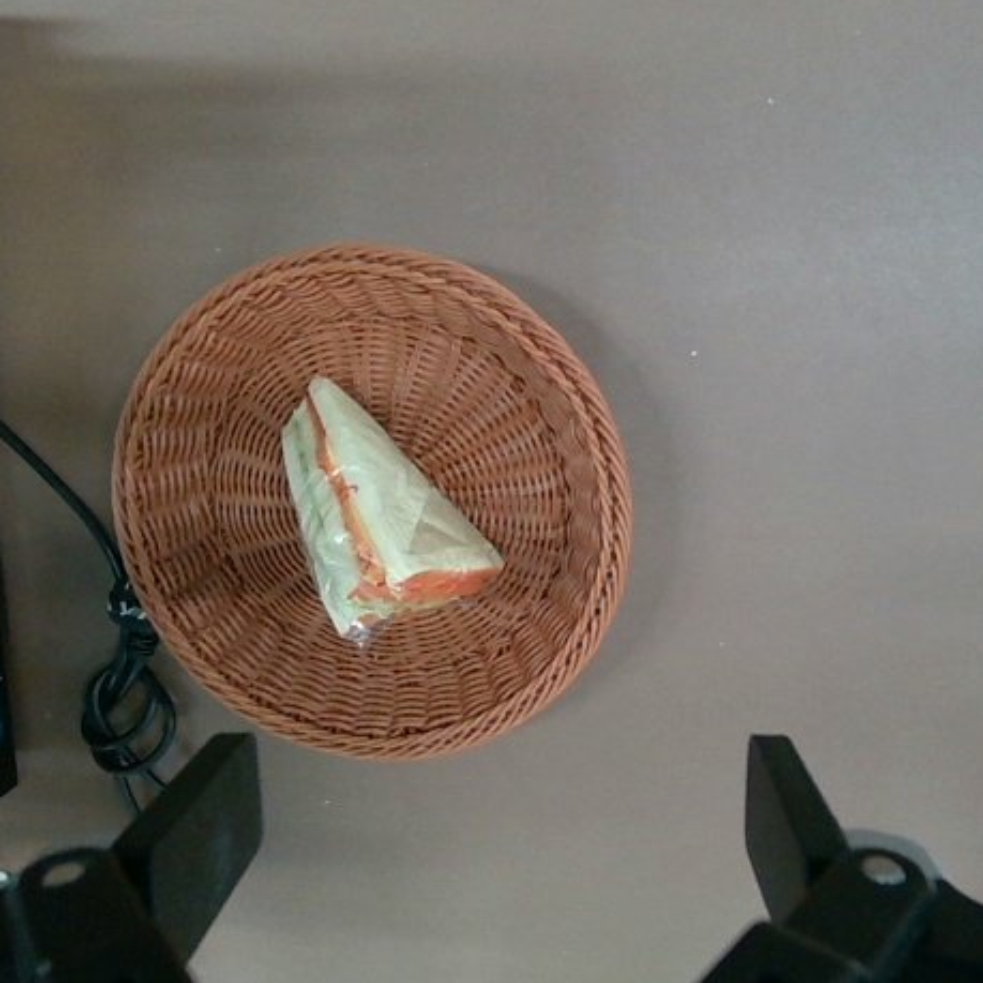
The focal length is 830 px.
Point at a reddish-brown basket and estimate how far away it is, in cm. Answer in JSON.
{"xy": [472, 384], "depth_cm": 47.6}
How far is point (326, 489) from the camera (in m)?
0.421
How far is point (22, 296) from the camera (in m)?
0.500
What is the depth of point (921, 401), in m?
0.479
